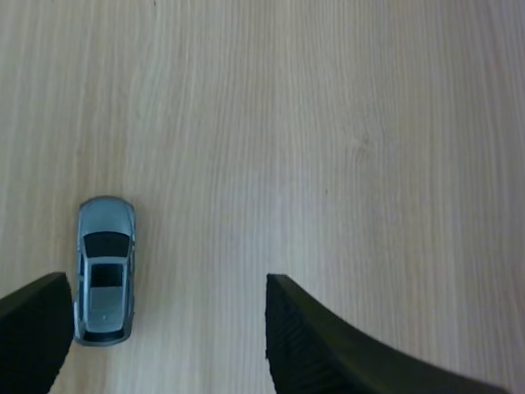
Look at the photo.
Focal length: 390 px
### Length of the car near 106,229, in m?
around 0.067 m

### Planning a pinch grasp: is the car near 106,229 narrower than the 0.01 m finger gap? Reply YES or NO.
NO

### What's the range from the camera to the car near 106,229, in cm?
around 17.9 cm

